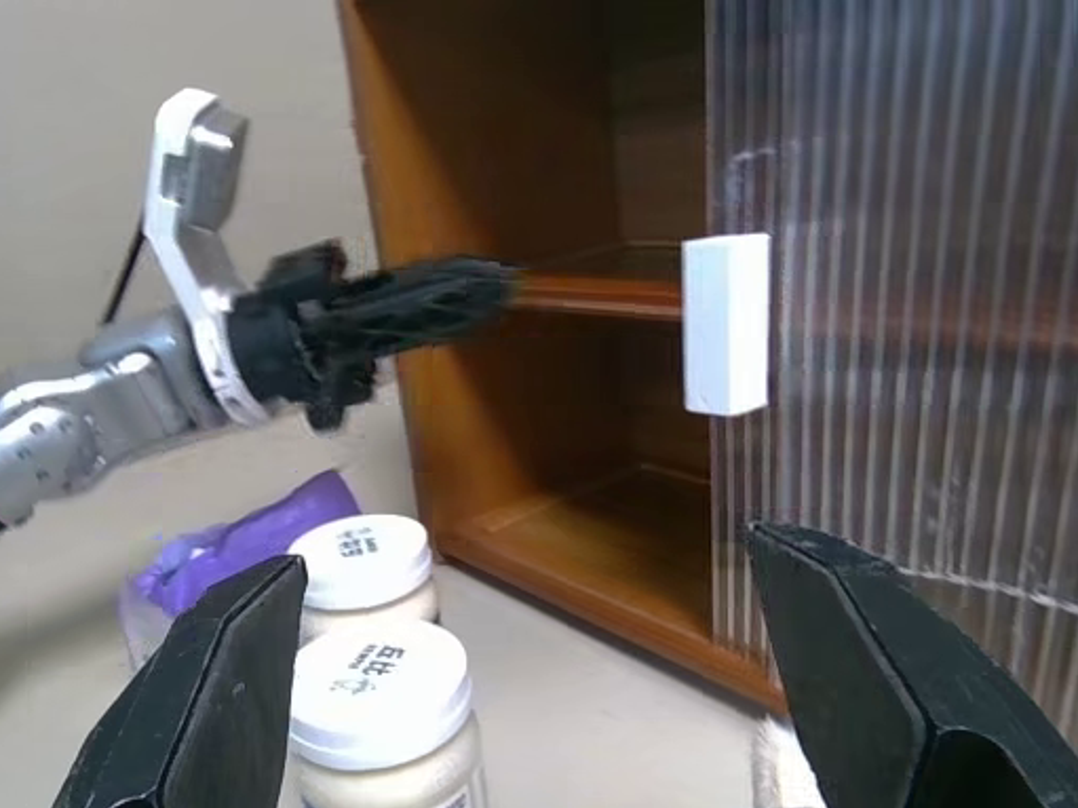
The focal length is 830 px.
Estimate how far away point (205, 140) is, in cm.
29.9
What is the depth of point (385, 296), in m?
0.31
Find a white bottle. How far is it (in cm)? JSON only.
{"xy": [382, 718], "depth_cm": 20.0}
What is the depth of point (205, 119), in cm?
30.1
